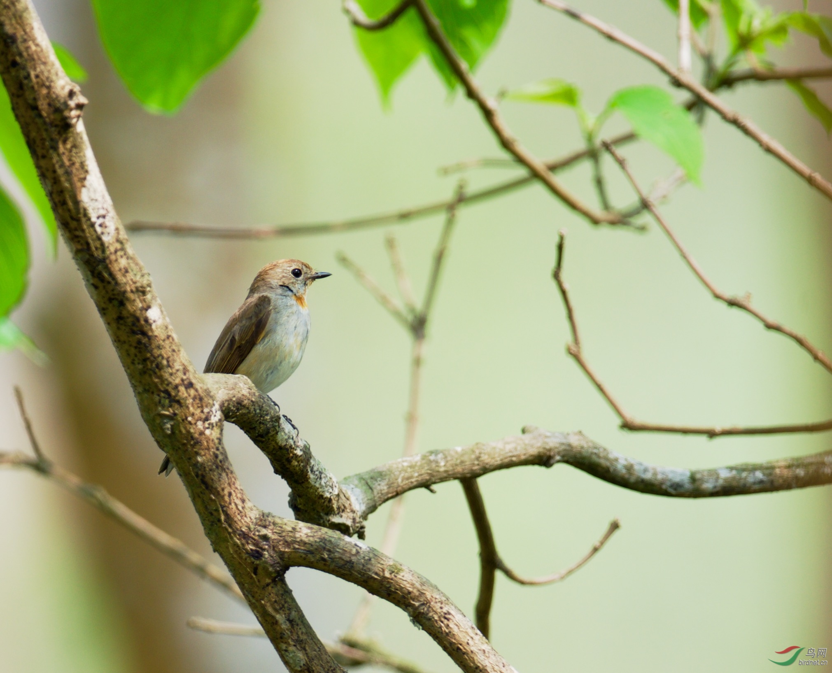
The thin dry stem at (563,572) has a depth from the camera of 483 mm.
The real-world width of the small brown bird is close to 37 mm.
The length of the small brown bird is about 120 mm.
